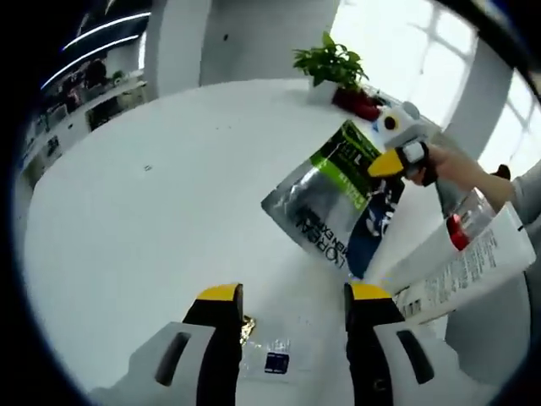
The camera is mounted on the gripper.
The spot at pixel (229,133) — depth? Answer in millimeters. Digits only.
383
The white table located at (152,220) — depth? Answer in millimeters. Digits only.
195
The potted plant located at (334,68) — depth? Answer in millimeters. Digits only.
584
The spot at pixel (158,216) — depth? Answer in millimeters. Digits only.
202
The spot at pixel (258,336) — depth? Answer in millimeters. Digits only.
141
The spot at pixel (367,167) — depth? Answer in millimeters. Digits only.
182
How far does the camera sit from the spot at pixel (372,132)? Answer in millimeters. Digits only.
631
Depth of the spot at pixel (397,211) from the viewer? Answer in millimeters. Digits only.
319
